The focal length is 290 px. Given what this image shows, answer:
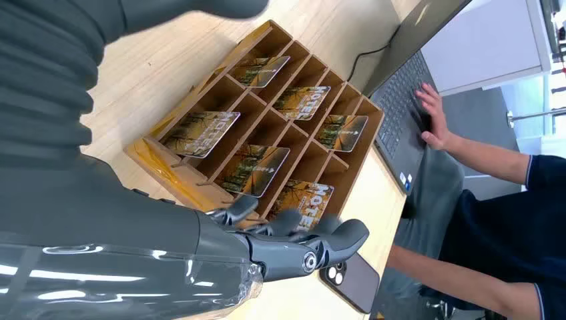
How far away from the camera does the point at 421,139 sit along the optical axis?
70.1cm

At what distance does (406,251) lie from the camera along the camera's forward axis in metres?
0.779

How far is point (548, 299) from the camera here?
0.604 m

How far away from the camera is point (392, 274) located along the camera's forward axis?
2.742 feet

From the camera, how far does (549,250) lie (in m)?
0.652

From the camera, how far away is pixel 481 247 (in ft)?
2.532

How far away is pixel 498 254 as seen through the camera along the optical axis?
0.729 meters

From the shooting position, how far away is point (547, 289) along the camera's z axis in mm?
616
